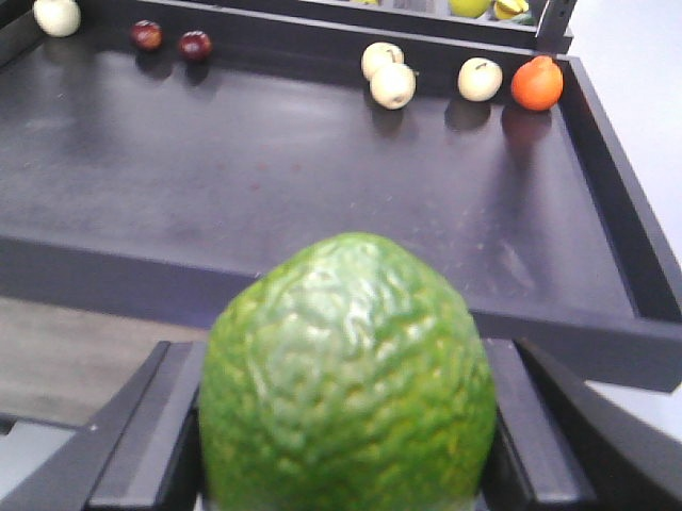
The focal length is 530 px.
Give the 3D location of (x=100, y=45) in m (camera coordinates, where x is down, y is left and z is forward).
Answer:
(-0.402, 0.497, 1.104)

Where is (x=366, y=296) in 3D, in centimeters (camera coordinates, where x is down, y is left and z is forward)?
(1.1, -0.5, 9.5)

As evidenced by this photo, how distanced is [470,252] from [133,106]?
640 mm

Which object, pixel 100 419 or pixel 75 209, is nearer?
pixel 100 419

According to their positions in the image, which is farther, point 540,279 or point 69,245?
point 540,279

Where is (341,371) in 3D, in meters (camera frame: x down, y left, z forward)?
(0.022, 0.000, 0.086)

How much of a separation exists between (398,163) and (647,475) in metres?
0.838

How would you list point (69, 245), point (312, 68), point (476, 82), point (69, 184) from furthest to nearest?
point (312, 68), point (476, 82), point (69, 184), point (69, 245)

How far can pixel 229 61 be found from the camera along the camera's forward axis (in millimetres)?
1107

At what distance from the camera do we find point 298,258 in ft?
0.358

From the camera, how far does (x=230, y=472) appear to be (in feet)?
0.297

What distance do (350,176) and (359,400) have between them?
2.541 feet

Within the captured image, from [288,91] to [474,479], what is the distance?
3.309 feet

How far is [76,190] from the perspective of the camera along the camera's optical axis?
766 millimetres

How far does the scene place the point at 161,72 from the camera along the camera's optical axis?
41.12 inches

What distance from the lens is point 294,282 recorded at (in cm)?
9.9

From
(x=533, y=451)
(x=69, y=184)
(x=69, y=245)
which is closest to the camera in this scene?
(x=533, y=451)

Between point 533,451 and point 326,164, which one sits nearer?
point 533,451

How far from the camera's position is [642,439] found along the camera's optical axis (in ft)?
0.253

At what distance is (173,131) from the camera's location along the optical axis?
2.950 feet

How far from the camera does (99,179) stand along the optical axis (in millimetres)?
788

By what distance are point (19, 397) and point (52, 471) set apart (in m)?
1.170

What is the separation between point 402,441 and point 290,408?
0.019 m
